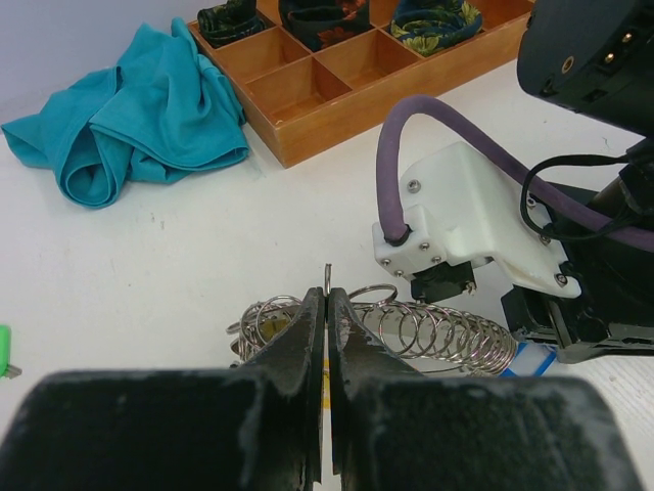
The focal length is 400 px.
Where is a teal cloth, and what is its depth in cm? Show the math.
Location: (155, 118)
Opposite edges: (59, 187), (220, 72)
Apparent size = √((220 - 59)² + (187 - 72)²) = 198 px
Physical size ≈ 19.3 cm
Distance = focal length · physical size / apparent size = 400 · 19.3 / 198 = 39.0 cm
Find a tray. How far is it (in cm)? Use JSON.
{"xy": [343, 82], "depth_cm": 38.7}
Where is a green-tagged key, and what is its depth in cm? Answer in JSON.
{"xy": [5, 347], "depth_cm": 30.2}
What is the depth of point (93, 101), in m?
0.377
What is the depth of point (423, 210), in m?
0.145
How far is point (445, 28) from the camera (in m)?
0.430
